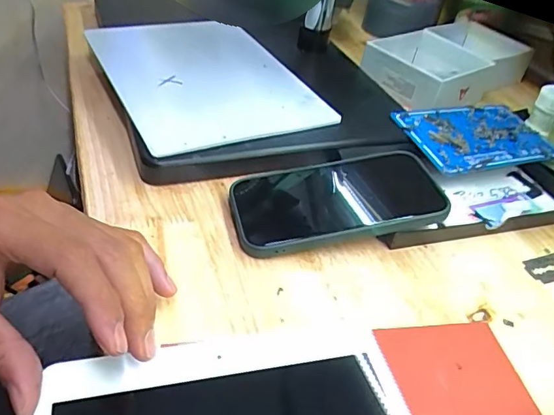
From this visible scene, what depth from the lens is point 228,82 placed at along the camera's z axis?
1.471 feet

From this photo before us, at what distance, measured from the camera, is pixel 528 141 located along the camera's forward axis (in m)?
0.432

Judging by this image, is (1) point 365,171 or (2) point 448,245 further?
(1) point 365,171

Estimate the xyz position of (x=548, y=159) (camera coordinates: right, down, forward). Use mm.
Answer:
(234, -41, 418)

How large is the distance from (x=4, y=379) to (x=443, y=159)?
34.0 cm

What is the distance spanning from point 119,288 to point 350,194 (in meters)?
0.479

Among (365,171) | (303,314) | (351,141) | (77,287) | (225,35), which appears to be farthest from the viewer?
(365,171)

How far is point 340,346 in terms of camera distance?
25.7 centimetres

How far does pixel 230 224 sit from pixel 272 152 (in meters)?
0.077

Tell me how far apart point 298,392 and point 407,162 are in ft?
0.939

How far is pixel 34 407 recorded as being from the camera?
20.6cm

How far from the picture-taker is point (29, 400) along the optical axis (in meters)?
0.205

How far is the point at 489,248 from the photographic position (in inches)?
13.92

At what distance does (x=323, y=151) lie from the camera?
397mm

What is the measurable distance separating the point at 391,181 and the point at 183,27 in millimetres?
311

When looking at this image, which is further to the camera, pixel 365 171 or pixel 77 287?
pixel 365 171

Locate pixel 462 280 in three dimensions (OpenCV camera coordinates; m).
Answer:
(0.124, 0.049, 0.323)

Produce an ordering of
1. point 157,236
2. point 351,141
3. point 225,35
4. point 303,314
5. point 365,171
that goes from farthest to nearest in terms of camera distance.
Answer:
point 365,171 → point 225,35 → point 351,141 → point 157,236 → point 303,314

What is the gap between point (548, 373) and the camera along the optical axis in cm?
28.2

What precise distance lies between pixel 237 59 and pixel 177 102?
0.080 metres

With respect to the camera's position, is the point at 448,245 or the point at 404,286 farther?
the point at 448,245

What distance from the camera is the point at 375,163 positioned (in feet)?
1.853

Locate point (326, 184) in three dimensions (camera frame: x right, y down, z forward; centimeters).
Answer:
(6.7, -3.1, 63.9)
